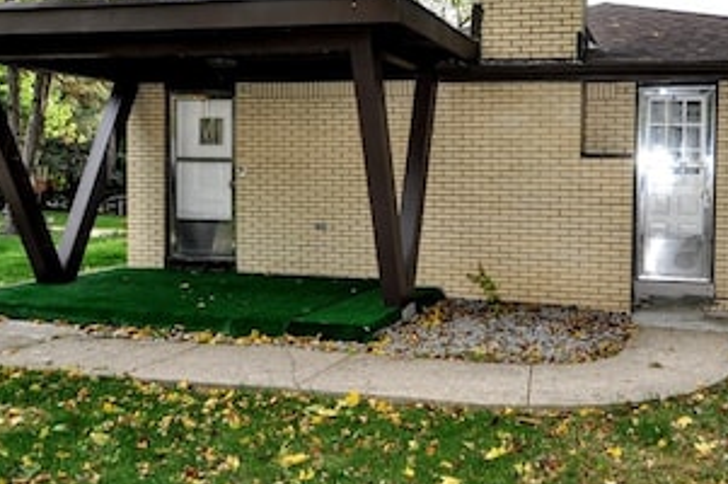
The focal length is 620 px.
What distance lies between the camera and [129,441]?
13.8ft

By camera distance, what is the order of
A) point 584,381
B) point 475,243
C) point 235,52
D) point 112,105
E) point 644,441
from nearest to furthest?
point 644,441
point 584,381
point 235,52
point 475,243
point 112,105

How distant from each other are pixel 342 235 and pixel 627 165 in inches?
146

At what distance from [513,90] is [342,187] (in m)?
2.55

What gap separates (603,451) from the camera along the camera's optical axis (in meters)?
3.46

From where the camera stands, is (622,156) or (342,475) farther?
(622,156)

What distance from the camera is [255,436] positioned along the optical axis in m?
4.10

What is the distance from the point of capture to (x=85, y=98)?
77.2ft

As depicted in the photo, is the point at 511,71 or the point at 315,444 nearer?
the point at 315,444

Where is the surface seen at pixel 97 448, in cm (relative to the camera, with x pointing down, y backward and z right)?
(115, -415, -141)

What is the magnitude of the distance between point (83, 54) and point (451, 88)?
3682 mm

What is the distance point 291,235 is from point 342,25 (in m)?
3.77

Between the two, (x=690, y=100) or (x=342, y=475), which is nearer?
(x=342, y=475)

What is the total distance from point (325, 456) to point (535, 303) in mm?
3828

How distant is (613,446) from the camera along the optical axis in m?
3.50

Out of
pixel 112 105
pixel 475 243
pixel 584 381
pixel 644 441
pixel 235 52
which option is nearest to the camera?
pixel 644 441

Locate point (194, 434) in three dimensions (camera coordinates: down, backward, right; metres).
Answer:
(1.13, -4.21, -0.93)

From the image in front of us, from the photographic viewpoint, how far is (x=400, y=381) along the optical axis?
4.66 m

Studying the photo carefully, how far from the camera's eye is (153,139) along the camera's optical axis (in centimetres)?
931

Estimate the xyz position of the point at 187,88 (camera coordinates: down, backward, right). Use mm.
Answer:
(-2106, -8998, -2212)

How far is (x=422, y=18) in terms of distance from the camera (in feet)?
17.4

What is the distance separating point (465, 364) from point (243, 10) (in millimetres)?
3432

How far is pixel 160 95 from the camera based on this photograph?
9.20 meters
